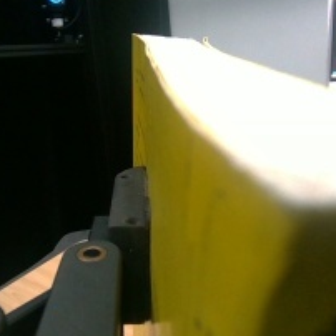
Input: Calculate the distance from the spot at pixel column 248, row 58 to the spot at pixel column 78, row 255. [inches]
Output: 72.6 inches or so.
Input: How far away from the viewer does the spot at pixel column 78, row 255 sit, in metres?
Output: 0.077 metres.
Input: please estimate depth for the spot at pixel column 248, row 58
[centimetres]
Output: It's 179.0 centimetres away.
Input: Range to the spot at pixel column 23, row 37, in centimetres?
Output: I'd say 139.4 centimetres.
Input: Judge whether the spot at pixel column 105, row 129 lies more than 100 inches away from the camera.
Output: No
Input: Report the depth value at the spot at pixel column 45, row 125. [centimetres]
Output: It's 153.0 centimetres away.
